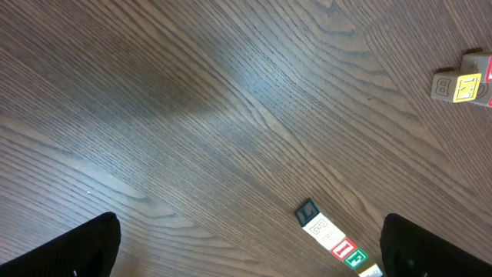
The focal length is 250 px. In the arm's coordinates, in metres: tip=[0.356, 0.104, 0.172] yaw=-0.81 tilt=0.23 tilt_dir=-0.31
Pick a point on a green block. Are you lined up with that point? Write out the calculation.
Green block: at (359, 256)
Going straight down, the gripper lands at: (212, 113)
Offset right in the image: about 0.190 m
Offset up in the image: about -0.199 m
Image right, in the arm's axes = (cos(yaw), sin(yaw)) = (cos(-0.81), sin(-0.81)) = (0.689, -0.724)
Image up, in the arm's axes = (-sin(yaw), cos(yaw)) = (0.724, 0.689)
Move = offset right * image right + offset up * image up = 0.190 * (0.689, -0.724) + (-0.199) * (0.724, 0.689) = (-0.013, -0.275) m
Goal = tip + move = (0.356, 0.104) + (-0.013, -0.275) = (0.343, -0.171) m
Distance to move = sqrt((-0.013)^2 + (-0.275)^2) = 0.275 m
Lined up (within 0.02 m)? 0.275 >= 0.02, so no
